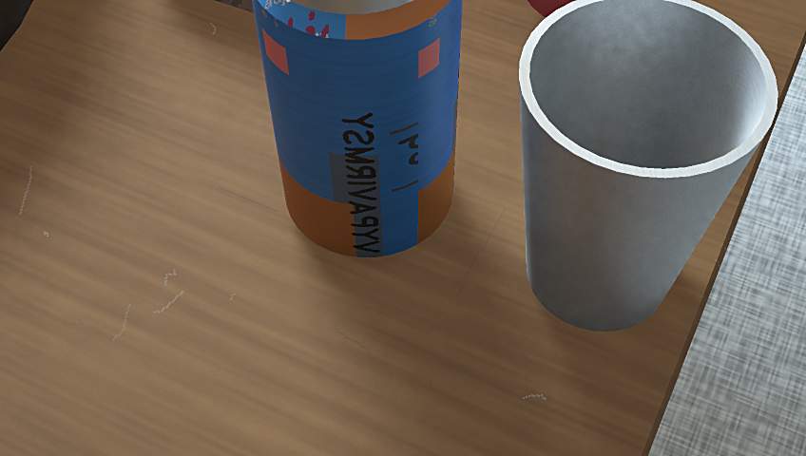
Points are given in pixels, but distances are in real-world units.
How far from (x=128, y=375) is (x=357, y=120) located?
0.397 ft

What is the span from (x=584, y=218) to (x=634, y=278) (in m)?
0.036

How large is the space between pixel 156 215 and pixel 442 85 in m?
0.133

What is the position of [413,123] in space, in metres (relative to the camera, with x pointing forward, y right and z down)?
(0.320, 0.003, -0.032)

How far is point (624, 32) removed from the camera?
1.059ft

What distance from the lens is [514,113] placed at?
1.374 feet

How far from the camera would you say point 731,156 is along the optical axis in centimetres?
27.7

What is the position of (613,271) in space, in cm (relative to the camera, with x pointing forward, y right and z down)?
(32.1, 6.5, 1.3)

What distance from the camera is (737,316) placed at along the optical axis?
1092mm

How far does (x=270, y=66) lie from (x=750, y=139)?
0.459 feet

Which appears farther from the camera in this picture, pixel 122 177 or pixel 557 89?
pixel 122 177

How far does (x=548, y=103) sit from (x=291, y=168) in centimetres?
8.8

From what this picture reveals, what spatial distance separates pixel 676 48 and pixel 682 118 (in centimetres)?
2.5

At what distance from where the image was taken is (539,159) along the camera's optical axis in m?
0.297

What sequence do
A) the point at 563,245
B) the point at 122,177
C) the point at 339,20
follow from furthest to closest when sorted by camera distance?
1. the point at 122,177
2. the point at 563,245
3. the point at 339,20

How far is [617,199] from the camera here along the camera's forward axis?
0.936 feet

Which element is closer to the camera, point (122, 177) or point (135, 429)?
point (135, 429)

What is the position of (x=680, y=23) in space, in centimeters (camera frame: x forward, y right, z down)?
(31.5, 8.4, -6.2)

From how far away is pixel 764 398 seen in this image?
1037mm

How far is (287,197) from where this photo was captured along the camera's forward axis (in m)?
0.372

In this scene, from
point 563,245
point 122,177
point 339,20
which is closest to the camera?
point 339,20

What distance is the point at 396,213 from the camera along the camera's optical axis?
353mm
